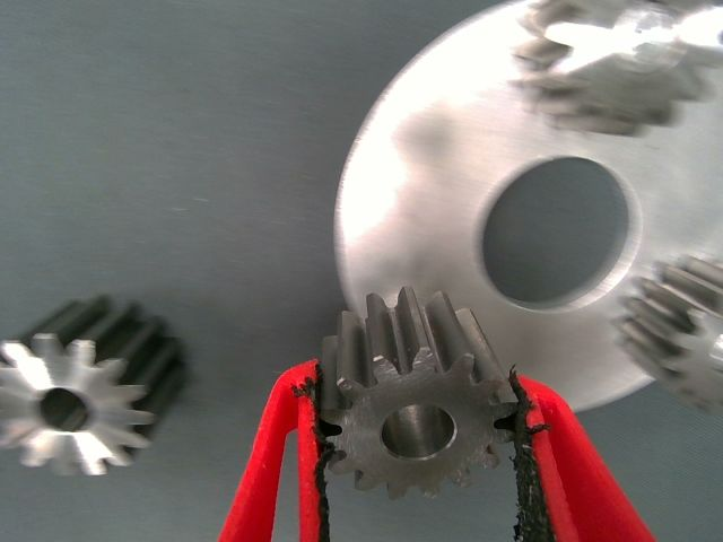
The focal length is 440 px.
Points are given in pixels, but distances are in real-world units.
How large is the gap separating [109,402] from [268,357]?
52 mm

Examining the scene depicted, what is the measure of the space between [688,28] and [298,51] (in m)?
0.097

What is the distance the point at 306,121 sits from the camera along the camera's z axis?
13.3 cm

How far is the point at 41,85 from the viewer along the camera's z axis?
127mm

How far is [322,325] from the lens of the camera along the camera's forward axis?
6.18 inches

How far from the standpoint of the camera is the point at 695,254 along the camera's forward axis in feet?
0.479

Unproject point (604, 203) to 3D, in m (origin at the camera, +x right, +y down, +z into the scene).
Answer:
(0.078, -0.024, 0.145)

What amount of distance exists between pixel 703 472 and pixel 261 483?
0.210m

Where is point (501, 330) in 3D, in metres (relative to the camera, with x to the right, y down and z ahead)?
(0.046, 0.019, 0.154)

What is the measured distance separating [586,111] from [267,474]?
0.108 metres

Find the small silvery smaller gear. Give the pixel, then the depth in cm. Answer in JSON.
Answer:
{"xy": [415, 420], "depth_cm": 9.4}

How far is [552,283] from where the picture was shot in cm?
15.4

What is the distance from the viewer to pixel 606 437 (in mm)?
181

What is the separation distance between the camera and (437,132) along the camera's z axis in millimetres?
130

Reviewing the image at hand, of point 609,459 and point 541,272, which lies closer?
point 541,272

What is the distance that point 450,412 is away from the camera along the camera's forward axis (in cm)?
8.5

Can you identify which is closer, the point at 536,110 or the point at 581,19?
the point at 581,19

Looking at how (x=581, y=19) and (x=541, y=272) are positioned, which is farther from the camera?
(x=541, y=272)
